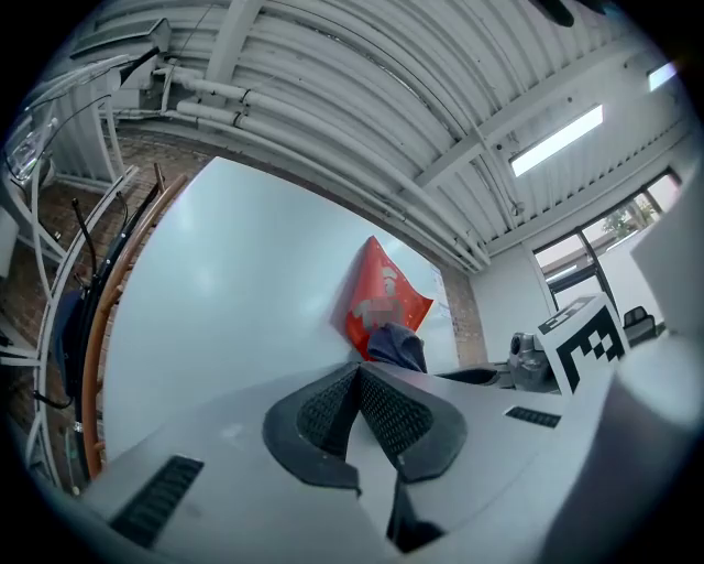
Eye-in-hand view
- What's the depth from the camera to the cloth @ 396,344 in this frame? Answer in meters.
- 0.138 m
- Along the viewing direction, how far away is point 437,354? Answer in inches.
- 10.5 in
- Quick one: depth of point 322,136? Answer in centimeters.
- 107.0 cm
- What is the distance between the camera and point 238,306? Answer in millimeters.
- 121 mm
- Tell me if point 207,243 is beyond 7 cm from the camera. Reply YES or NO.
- YES
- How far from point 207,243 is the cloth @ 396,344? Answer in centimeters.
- 19.3 cm
